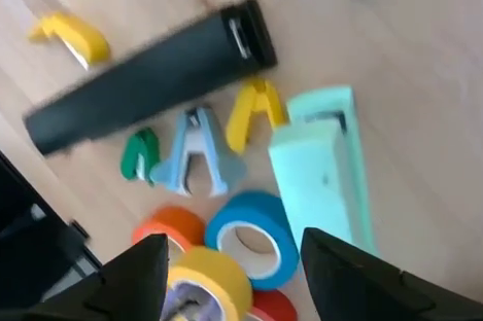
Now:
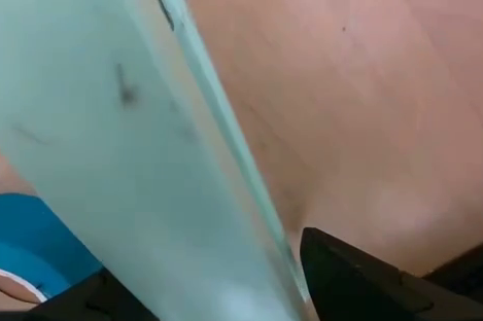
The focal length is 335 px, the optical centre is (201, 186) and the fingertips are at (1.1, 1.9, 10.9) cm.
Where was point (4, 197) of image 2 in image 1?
[258, 191]
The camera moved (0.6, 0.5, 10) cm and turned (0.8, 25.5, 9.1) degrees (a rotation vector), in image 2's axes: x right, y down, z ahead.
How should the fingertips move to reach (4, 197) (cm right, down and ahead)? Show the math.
Same point in image 1: (258, 191)
Lens distortion: small
Corrected for the turn = (258, 191) rotated by (-0.8, -25.5, -9.1) degrees = (107, 199)
Shift in x = 107 - 4 = 103 px
Pixels from centre = 107 - 201 = -94 px
Depth = (focal length * move right - pixels from centre * move ahead) / shift = (335 * 0.6 - (-94) * 10) / 103 = (201 - (-940)) / 103 = 1141 / 103 = 11.1 cm
Right of the camera = (x - centre x) * depth / focal length = (4 - 201) * 11.1 / 335 = -6.5 cm
Down from the camera = (y - centre y) * depth / focal length = (197 - 186) * 11.1 / 335 = 0.4 cm
From the fingertips = (right, down, depth) - fingertips = (-6.5, 0.4, 11.1) - (1.1, 1.9, 10.9) = (-7.6, -1.5, 0.2) cm
Would the fingertips close on that exact spot? no
